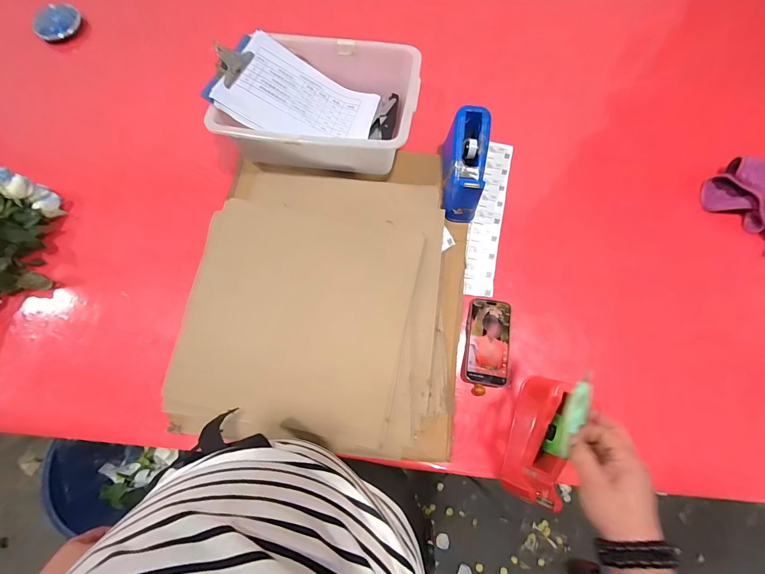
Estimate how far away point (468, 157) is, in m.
0.642
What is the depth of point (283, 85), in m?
0.702
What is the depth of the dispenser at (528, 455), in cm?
56.2
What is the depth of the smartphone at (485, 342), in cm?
64.2
